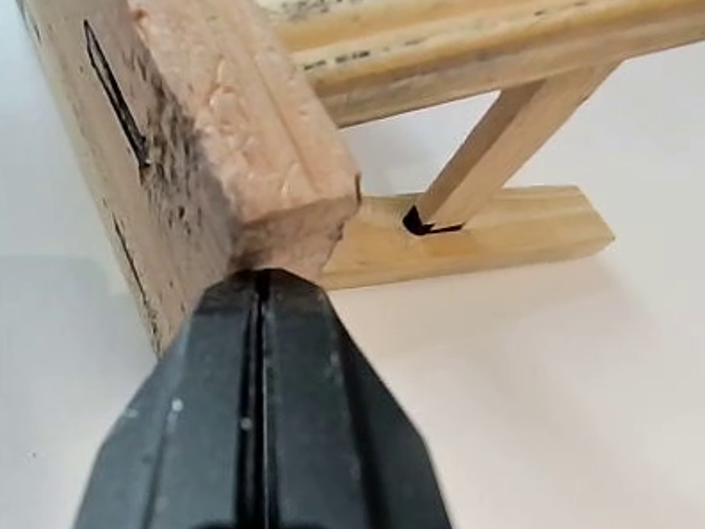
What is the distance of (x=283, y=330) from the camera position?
2.85 inches

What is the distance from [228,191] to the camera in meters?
0.075

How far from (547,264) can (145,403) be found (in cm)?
25.1

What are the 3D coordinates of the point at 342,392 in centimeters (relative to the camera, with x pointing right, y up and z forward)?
(-0.1, -1.5, 6.6)

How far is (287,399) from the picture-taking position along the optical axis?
6.4cm

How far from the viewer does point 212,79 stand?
0.082 meters

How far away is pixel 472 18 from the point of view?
0.103 meters

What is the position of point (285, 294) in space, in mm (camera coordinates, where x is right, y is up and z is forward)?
(-10, -5, 80)

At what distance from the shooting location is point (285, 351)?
0.069 meters

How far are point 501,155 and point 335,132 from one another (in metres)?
0.127

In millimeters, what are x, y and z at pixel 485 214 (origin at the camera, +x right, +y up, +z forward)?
(60, 23, 260)

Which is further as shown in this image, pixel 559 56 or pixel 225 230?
pixel 559 56

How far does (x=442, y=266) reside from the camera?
246 mm

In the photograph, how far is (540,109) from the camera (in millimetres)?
168

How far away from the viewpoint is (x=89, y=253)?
0.197 metres

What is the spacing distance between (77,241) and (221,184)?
150mm

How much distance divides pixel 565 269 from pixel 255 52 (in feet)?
0.779

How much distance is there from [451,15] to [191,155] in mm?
56

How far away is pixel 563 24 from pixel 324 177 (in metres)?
0.063
